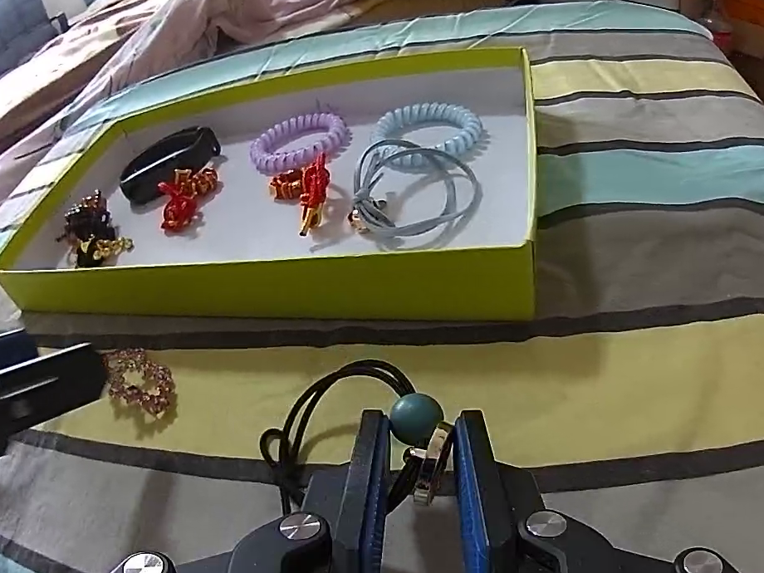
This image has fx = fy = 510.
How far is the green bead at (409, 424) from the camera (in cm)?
11.5
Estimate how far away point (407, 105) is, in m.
0.262
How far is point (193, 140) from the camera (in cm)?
28.0
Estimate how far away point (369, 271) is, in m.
0.154
